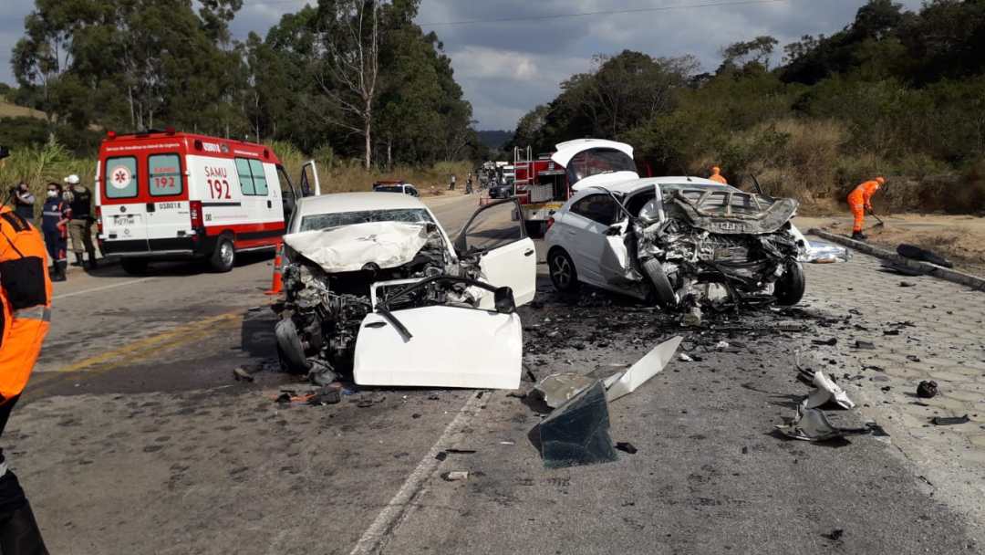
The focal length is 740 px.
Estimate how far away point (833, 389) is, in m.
5.156
